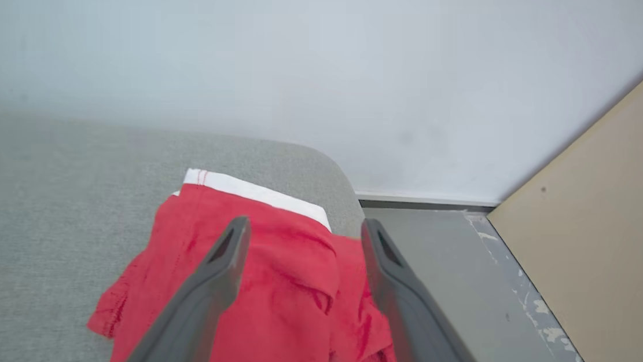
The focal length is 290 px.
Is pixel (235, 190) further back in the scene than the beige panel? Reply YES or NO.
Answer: NO
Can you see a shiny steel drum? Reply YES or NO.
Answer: NO
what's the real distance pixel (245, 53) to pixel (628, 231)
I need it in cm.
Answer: 97.7 centimeters
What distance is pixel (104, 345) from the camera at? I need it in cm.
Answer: 18.9 centimeters
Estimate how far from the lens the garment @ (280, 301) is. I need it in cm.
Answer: 20.2 centimeters
